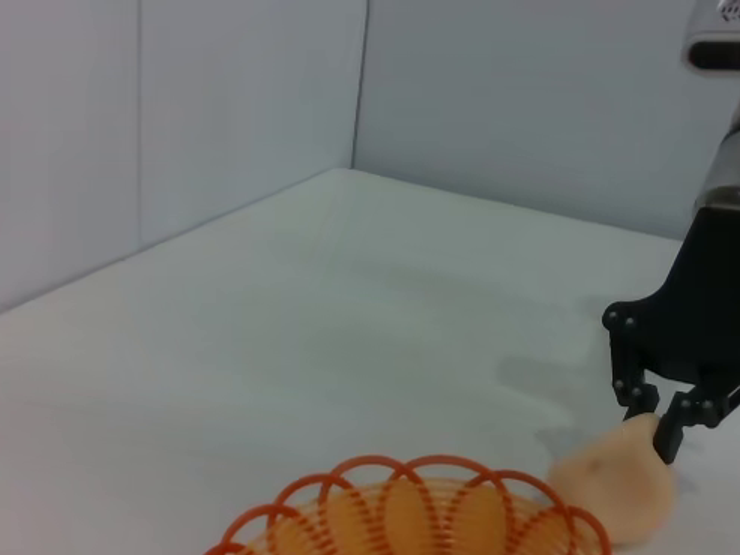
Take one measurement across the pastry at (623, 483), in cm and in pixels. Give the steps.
Physical size ≈ 5.1 cm
Endpoints: (596, 440), (654, 533)
Apparent size = sqrt((654 - 596)^2 + (533 - 440)^2) = 110 px
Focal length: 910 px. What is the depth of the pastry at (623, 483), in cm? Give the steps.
Depth = focal length * physical size / apparent size = 910 * 5.1 / 110 = 42.2 cm
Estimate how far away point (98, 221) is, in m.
0.64
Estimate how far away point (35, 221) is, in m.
0.58
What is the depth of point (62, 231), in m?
0.60
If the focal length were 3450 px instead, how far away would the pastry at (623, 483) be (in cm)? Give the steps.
Depth = focal length * physical size / apparent size = 3450 * 5.1 / 110 = 160.0 cm
